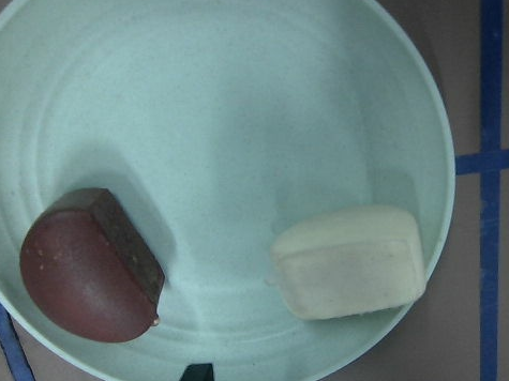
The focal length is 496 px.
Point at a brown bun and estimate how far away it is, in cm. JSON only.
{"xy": [91, 278], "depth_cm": 19.2}
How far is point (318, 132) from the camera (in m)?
0.219
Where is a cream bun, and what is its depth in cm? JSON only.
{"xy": [353, 260], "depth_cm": 19.8}
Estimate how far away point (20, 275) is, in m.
0.211
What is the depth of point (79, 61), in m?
0.197
